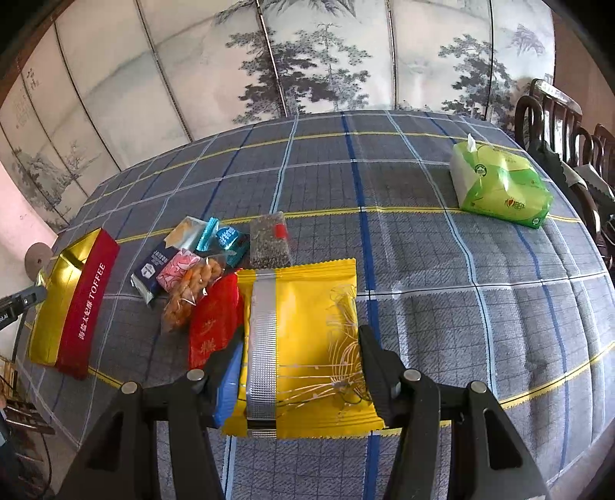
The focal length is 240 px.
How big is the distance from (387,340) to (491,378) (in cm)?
10.0

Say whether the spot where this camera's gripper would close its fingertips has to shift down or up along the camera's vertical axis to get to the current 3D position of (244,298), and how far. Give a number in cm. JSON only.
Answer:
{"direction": "up", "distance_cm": 2.0}

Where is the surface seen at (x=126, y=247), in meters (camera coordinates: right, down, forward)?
(-0.287, -0.031, 0.306)

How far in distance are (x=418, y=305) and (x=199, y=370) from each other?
16.9 cm

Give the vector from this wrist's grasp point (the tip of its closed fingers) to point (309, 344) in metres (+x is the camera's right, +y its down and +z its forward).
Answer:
(0.002, -0.001, -0.025)

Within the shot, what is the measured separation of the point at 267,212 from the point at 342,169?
0.125 m

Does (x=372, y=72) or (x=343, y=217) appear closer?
(x=343, y=217)

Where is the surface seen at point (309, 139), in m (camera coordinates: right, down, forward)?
(0.013, -0.231, 0.385)

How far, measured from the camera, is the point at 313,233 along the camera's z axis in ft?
0.807

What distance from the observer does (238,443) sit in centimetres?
13.8

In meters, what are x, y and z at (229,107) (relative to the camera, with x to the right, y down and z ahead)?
(-0.318, -0.688, 0.823)

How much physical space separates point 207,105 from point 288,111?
371mm

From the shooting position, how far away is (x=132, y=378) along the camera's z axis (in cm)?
17.7

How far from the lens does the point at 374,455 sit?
119 millimetres

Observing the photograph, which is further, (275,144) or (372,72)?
(372,72)

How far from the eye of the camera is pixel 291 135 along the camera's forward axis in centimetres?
40.9

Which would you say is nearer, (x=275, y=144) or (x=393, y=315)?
(x=393, y=315)

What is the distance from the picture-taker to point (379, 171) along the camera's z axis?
11.57 inches

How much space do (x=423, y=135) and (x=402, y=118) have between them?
0.096 metres

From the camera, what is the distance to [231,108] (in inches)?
32.48

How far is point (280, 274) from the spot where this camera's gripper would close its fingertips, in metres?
0.035

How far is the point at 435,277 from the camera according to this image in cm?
19.0

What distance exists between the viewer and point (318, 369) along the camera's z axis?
9.6 centimetres

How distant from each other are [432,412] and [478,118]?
1.317 m

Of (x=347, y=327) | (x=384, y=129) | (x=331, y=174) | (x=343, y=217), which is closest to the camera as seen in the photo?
(x=347, y=327)

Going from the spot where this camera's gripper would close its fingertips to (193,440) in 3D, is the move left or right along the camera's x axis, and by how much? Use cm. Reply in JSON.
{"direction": "left", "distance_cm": 2.9}

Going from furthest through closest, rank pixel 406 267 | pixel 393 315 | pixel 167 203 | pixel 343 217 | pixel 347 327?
pixel 167 203, pixel 343 217, pixel 406 267, pixel 393 315, pixel 347 327
